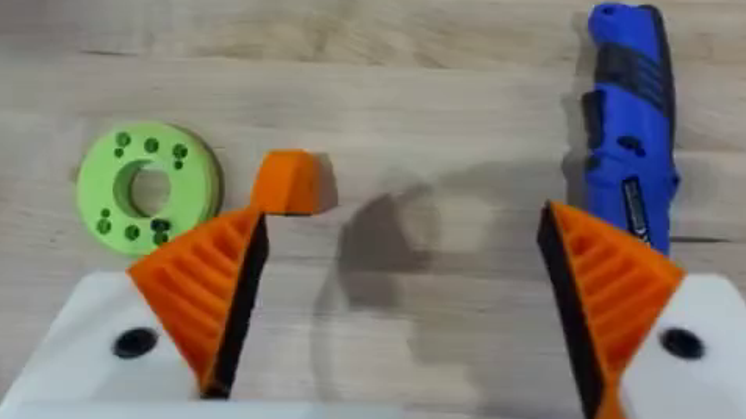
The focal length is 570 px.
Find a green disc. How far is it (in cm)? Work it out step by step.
Pixel: (149, 144)
Edge pixels: (83, 218), (205, 148)
Apparent size = √((205 - 83)² + (218 - 148)²) = 141 px
Actual size ≈ 9.0 cm
Distance = focal length × actual size / apparent size = 570 × 9.0 / 141 = 36.4 cm
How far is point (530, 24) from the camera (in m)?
0.38
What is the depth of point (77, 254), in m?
0.39
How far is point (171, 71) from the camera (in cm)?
39.2
